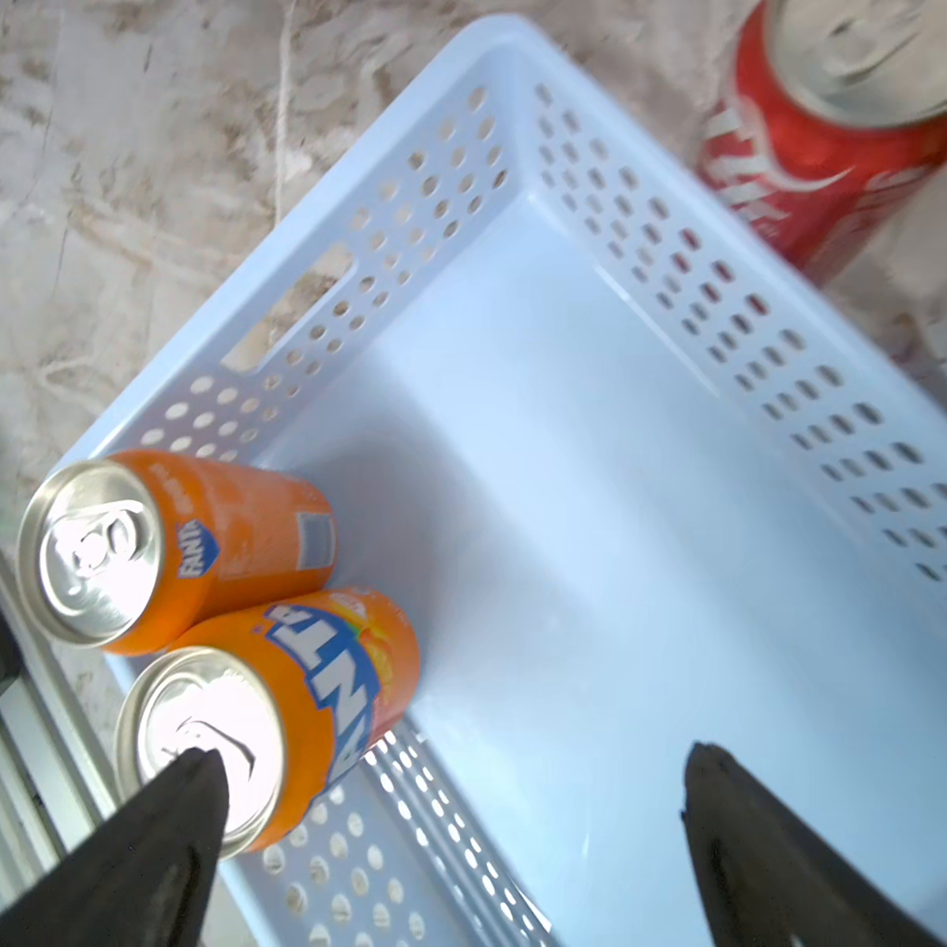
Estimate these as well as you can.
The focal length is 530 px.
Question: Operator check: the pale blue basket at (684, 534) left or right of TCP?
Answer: right

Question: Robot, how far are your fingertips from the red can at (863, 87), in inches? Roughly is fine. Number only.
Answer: 7

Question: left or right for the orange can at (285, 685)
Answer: left

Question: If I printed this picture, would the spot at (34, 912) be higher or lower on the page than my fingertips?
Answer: Lower

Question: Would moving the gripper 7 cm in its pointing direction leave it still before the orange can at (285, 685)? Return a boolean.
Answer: False

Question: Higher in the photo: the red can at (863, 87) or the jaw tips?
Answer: The red can at (863, 87)

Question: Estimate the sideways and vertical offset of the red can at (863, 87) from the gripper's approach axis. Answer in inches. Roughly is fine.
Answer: right: 4 and up: 4

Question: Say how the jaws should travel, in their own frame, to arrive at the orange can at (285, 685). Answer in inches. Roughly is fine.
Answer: left: 2, down: 1 and forward: 2

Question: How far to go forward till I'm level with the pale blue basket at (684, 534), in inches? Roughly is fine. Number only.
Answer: 5

